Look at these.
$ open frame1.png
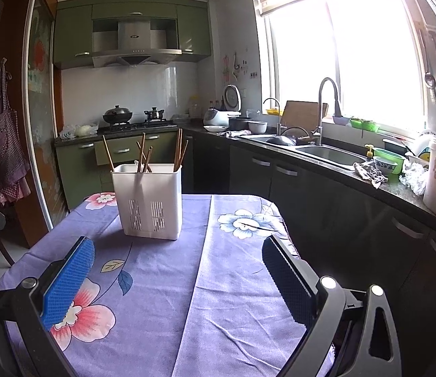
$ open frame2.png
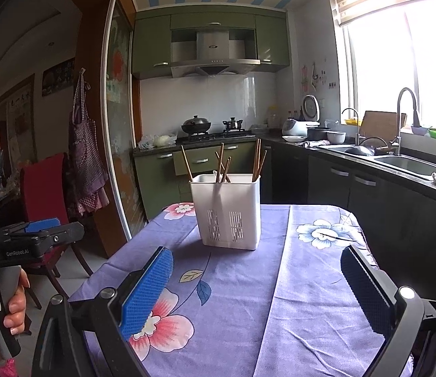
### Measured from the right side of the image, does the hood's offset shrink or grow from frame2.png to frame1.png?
Grow

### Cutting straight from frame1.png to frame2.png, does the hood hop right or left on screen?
Right

